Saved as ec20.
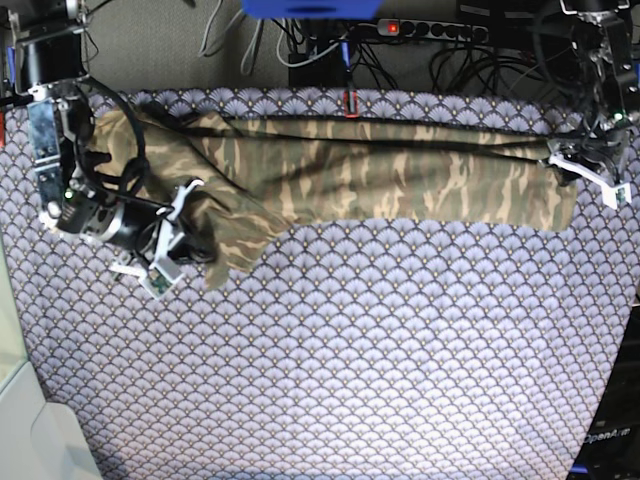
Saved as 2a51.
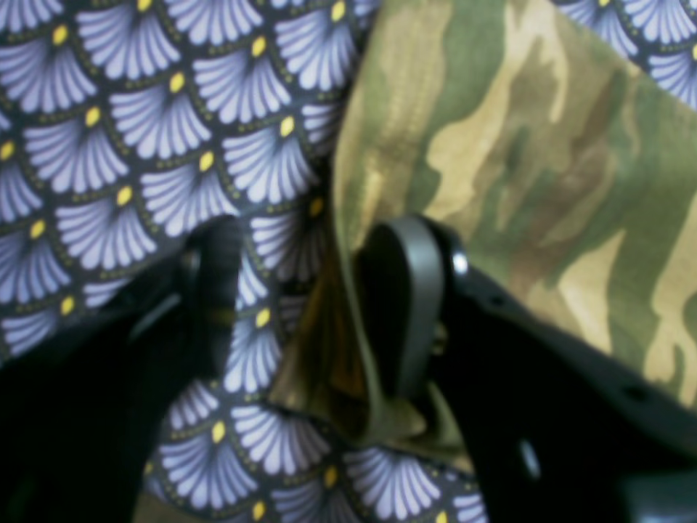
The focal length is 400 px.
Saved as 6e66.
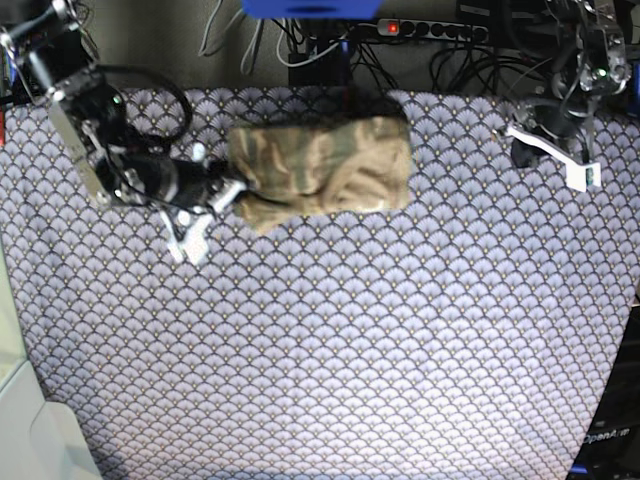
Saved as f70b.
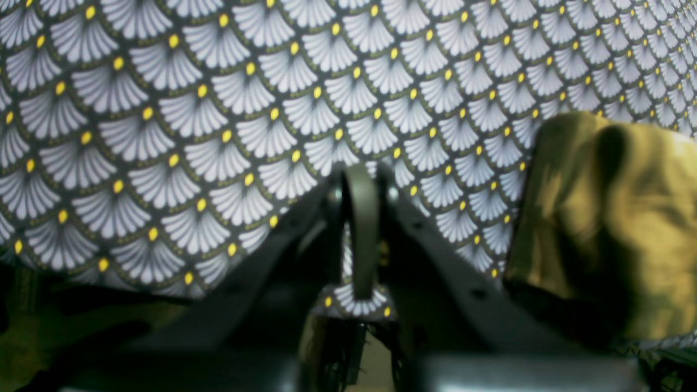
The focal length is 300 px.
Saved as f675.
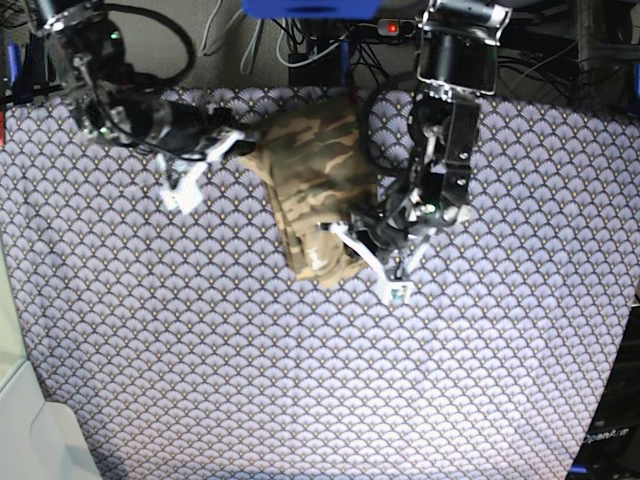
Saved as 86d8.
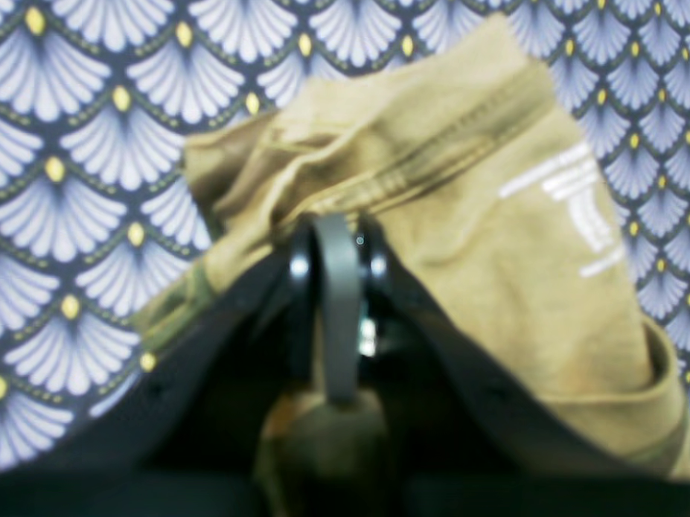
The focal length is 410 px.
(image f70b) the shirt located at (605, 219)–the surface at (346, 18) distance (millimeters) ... 195
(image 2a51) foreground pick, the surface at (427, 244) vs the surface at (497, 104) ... surface at (427, 244)
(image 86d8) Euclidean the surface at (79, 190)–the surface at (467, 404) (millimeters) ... 113
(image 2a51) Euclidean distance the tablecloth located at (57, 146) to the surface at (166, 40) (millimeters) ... 48
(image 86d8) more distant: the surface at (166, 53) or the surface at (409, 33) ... surface at (409, 33)
